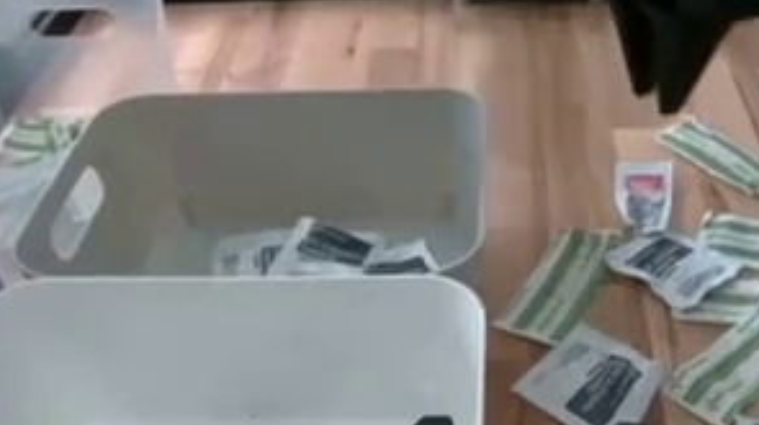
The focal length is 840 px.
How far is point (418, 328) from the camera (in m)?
0.329
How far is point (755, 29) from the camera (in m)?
0.612
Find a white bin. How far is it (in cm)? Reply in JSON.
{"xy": [217, 166], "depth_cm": 44.5}
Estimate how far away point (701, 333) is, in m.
0.401
